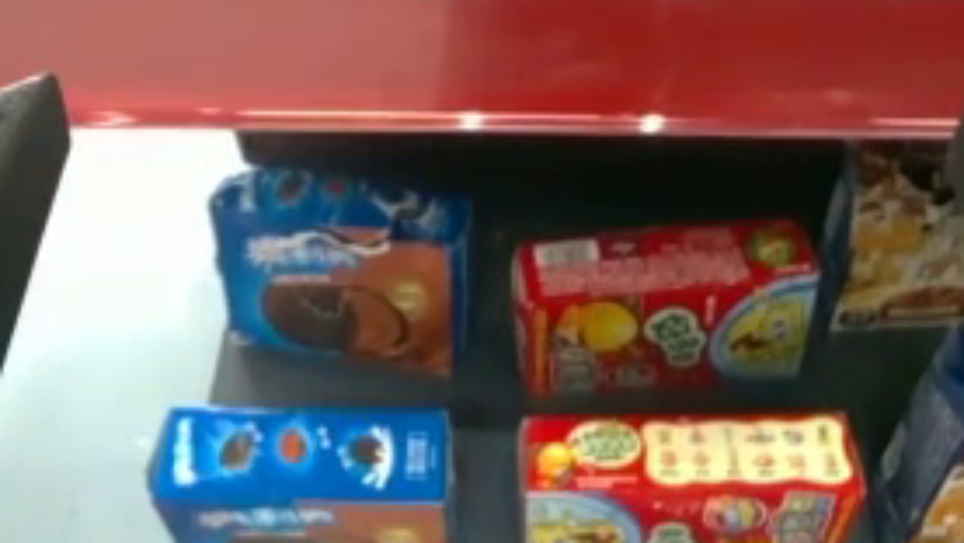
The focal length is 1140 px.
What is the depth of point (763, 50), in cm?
25.3
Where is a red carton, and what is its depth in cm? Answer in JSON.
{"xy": [662, 492], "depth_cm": 49.9}
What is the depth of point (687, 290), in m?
0.561
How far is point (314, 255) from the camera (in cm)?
59.9
